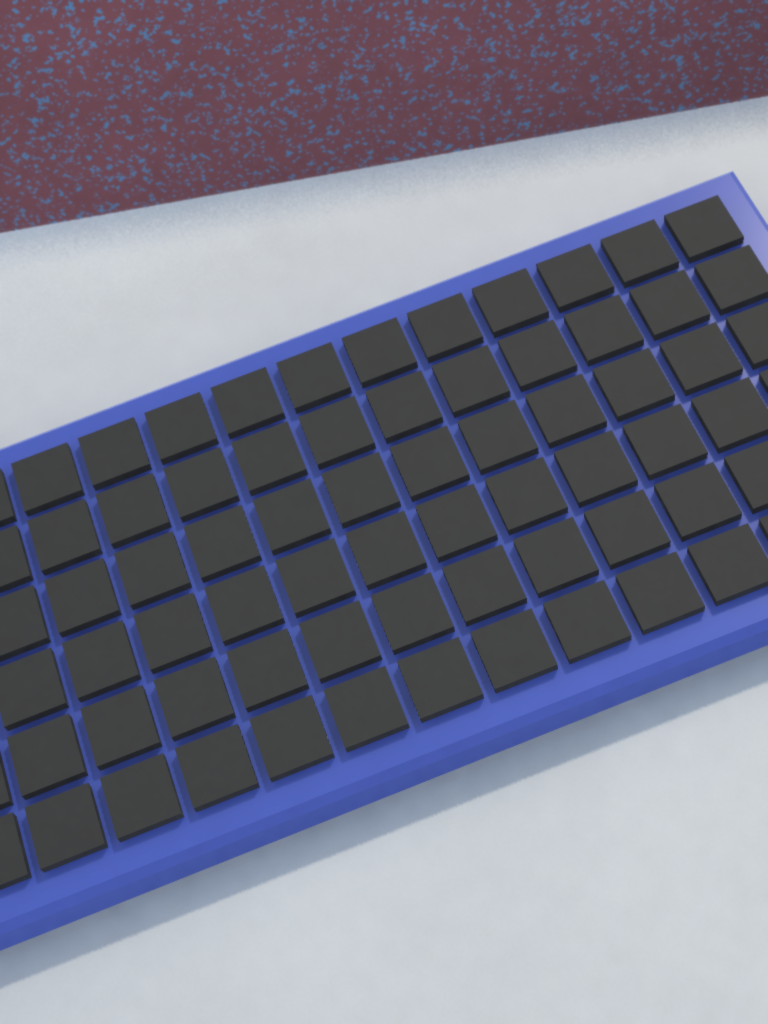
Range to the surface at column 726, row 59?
Somewhere near 61.7 cm.
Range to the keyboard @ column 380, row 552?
Somewhere near 39.0 cm.
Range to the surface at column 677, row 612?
Somewhere near 37.2 cm.
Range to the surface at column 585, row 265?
Somewhere near 42.4 cm.
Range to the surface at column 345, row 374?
Somewhere near 42.1 cm.
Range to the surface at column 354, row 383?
Somewhere near 41.9 cm.
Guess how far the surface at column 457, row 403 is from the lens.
Roughly 40.8 cm from the viewpoint.
